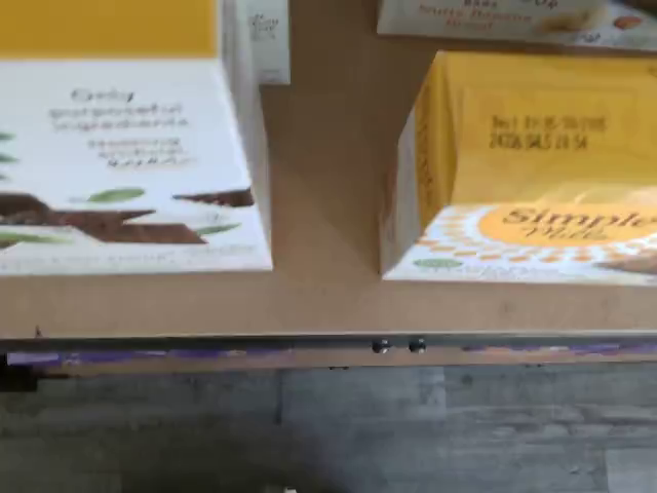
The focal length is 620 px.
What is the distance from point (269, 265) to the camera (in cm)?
28.4

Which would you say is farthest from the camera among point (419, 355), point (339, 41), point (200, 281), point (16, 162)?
point (419, 355)

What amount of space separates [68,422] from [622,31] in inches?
36.85

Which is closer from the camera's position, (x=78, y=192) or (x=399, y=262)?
(x=78, y=192)

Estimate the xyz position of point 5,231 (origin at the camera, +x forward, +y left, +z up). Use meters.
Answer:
(0.194, 0.103, 0.008)

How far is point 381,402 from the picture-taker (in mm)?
997

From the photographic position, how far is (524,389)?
1011 mm

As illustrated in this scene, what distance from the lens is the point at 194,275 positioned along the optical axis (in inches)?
11.51

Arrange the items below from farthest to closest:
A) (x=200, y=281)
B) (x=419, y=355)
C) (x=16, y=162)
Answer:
(x=419, y=355), (x=200, y=281), (x=16, y=162)

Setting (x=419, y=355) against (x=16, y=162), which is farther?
(x=419, y=355)

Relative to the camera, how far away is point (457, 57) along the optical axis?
17.1 cm

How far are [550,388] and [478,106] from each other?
3.076 feet

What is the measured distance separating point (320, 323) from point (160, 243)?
0.10 metres

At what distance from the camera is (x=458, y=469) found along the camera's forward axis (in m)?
0.98

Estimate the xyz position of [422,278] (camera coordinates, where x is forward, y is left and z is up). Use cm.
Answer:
(28.8, -4.0, -1.0)

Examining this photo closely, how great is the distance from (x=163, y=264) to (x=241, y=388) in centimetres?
76.6

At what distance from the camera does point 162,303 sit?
0.29 metres

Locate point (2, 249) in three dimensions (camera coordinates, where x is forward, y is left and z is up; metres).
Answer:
(0.217, 0.116, 0.003)

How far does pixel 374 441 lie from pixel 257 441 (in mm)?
185

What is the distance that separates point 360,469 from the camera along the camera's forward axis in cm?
97.5

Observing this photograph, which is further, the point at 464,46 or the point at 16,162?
the point at 464,46

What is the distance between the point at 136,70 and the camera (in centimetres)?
10.3
